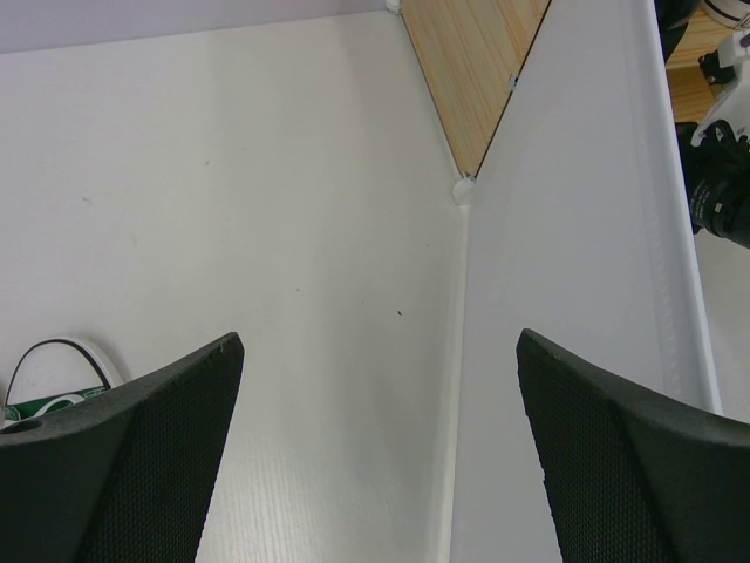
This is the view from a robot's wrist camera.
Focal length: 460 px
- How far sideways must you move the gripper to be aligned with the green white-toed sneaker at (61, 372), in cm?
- left 26.2 cm
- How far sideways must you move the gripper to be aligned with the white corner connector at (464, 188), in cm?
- right 9.1 cm
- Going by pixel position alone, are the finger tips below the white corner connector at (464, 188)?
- yes
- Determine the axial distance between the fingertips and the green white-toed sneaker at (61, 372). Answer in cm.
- 10.3 cm
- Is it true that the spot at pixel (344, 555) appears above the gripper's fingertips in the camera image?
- no
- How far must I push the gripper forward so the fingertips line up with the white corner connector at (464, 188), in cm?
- 31.4 cm
